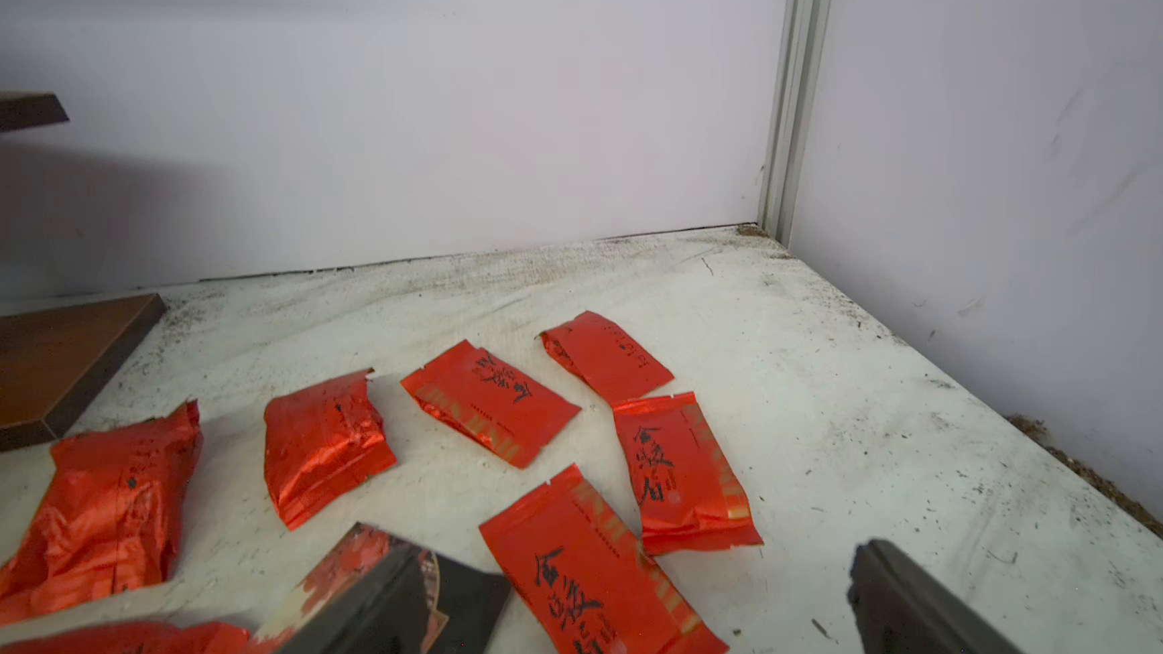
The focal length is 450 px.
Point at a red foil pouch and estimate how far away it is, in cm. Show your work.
Position in the image: (694, 508)
Opposite edges: (633, 487), (728, 465)
Span in the image = √((728 - 633)² + (487 - 465)²) = 98 px
Physical span ≈ 5.0 cm
Depth = focal length × physical span / span in the image = 450 × 5.0 / 98 = 23.0 cm
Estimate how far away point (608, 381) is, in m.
0.305
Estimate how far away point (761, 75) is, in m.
0.488
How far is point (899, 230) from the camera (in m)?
0.391
